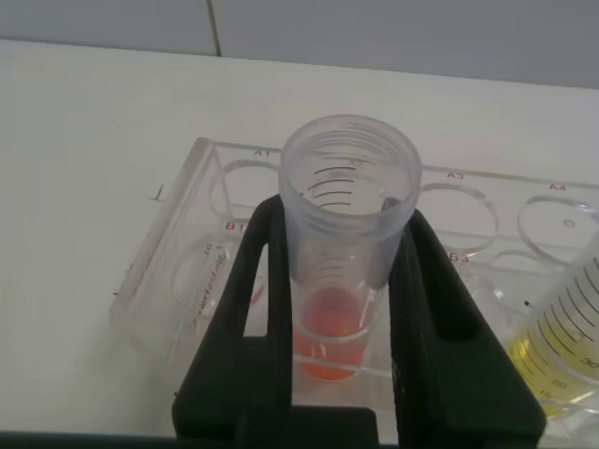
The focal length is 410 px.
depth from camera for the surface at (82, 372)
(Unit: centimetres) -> The depth is 18.0 centimetres.
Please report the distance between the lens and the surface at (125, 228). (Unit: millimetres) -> It's roughly 229 millimetres from the lens.
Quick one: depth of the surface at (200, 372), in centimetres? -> The camera is 7.4 centimetres from the surface at (200, 372).
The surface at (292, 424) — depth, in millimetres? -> About 63 millimetres from the camera.
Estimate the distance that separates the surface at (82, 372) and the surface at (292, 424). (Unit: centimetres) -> Estimated: 15.5 centimetres.
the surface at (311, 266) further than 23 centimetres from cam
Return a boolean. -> false
